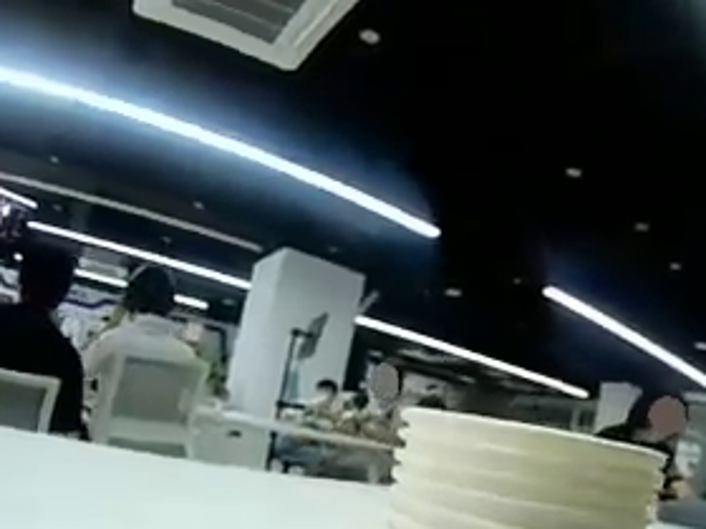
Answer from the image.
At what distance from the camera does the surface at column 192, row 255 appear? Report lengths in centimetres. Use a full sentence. Along the camera's viewing axis, the surface at column 192, row 255 is 628.9cm out.
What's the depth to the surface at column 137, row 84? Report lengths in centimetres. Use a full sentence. The surface at column 137, row 84 lies at roughly 337.5cm from the camera.
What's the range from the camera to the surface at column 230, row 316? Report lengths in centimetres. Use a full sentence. The range from the camera to the surface at column 230, row 316 is 627.8cm.
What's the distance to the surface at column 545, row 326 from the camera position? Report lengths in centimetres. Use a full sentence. In this image, the depth of the surface at column 545, row 326 is roughly 519.1cm.
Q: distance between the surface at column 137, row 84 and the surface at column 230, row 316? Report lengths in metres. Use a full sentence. The surface at column 137, row 84 and the surface at column 230, row 316 sit about 3.450m from each other.
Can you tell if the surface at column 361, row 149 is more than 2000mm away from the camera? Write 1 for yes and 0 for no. 1
